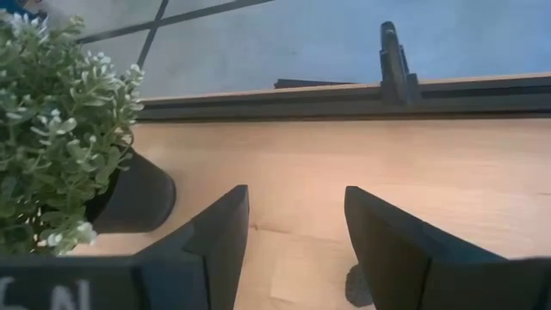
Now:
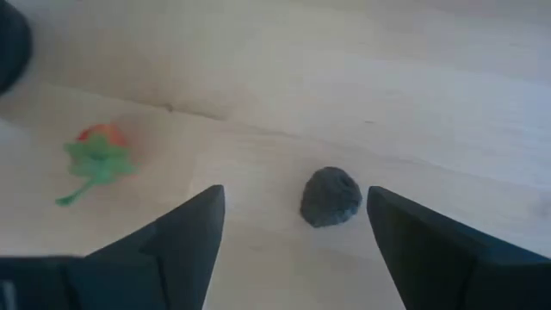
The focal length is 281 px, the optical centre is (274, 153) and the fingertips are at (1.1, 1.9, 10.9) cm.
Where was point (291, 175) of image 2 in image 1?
[336, 269]
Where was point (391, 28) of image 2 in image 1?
[393, 163]
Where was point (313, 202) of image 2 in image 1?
[352, 289]
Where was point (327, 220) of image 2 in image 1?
[363, 301]
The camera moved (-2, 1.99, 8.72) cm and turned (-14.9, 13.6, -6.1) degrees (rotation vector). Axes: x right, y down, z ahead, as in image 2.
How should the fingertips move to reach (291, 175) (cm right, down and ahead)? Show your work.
In image 1: (336, 269)
Lens distortion: small
Corrected for the turn = (336, 269) rotated by (14.9, -13.6, 6.1) degrees = (258, 191)
Parallax in x = 258 - 291 = -33 px
Pixels from centre = 258 - 274 = -16 px
Depth = (focal length * move right - pixels from centre * move ahead) / parallax = (281 * (-2) - (-16) * 8.72) / (-33) = (-562 - (-139.52)) / (-33) = -422.48 / (-33) = 12.8 cm
Right of the camera = (x - centre x) * depth / focal length = (291 - 274) * 12.8 / 281 = 0.8 cm
Down from the camera = (y - centre y) * depth / focal length = (175 - 153) * 12.8 / 281 = 1.0 cm
Offset = (right, down, depth) - fingertips = (0.8, 1.0, 12.8) - (1.1, 1.9, 10.9) = (-0.3, -0.9, 1.9) cm
Would the fingertips close on that exact spot? no
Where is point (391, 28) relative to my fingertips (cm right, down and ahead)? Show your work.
In image 1: (393, 163)
Lens distortion: small
Corrected for the turn = (393, 163) rotated by (14.9, -13.6, 6.1) degrees = (324, 99)
Parallax in y = 99 - 28 = 71 px
Pixels from centre = 99 - 153 = -54 px
Depth = (focal length * move down - pixels from centre * move ahead) / parallax = (281 * 1.99 - (-54) * 8.72) / 71 = (559.19 - (-470.88)) / 71 = 1030.07 / 71 = 14.5 cm
Right of the camera = (x - centre x) * depth / focal length = (391 - 274) * 14.5 / 281 = 6.0 cm
Down from the camera = (y - centre y) * depth / focal length = (28 - 153) * 14.5 / 281 = -6.5 cm
Offset = (right, down, depth) - fingertips = (6.0, -6.5, 14.5) - (1.1, 1.9, 10.9) = (4.9, -8.4, 3.6) cm
Would the fingertips close on that exact spot? no
